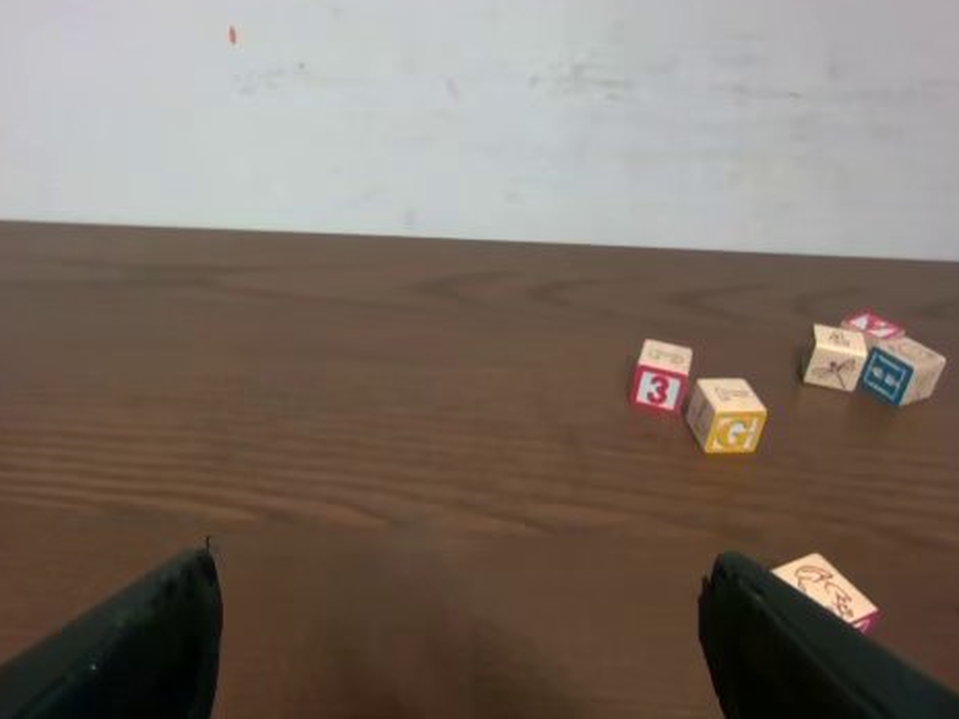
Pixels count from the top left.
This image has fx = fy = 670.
Centering the tool tip on the pale block seen at (x=811, y=573) calls for a sideways translation of 13.8 cm right.
